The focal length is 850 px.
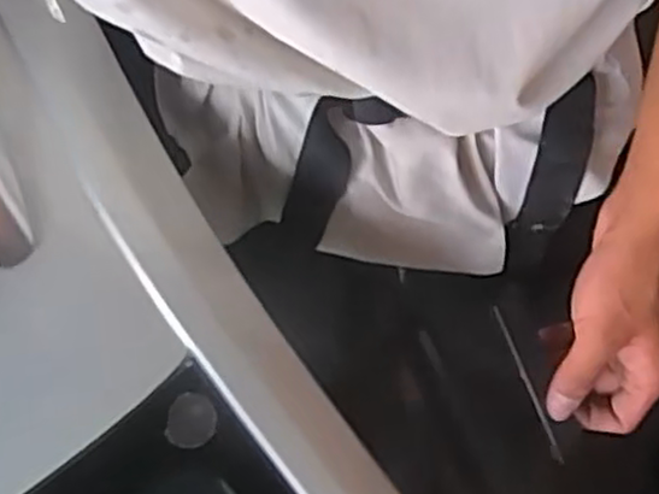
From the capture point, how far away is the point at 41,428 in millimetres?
1279

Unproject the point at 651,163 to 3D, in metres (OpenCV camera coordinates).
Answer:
(0.165, -0.043, 0.436)

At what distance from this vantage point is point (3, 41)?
47.9cm

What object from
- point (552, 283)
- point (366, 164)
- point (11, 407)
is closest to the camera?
point (366, 164)

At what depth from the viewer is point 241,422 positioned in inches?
18.26

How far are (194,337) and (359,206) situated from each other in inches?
5.66

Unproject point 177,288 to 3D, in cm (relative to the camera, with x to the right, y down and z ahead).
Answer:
(-8.2, 2.3, 46.4)

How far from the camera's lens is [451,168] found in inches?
19.23

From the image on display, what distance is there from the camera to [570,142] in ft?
1.634

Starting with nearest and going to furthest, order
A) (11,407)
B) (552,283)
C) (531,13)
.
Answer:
(531,13)
(552,283)
(11,407)

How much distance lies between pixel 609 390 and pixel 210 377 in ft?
0.746

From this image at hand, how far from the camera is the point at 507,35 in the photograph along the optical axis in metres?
0.363

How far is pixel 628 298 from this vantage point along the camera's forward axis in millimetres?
436

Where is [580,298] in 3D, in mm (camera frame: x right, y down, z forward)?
(135, 27, 457)

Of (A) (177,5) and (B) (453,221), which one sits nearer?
(A) (177,5)

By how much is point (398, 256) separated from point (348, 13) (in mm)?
274

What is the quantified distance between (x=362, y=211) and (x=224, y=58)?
0.599 ft

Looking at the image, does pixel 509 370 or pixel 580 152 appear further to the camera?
pixel 509 370

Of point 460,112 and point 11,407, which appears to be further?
point 11,407

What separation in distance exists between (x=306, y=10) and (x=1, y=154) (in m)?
0.224

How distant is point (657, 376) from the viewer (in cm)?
45.9

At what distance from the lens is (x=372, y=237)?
22.48 inches

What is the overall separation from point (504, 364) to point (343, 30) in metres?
0.806
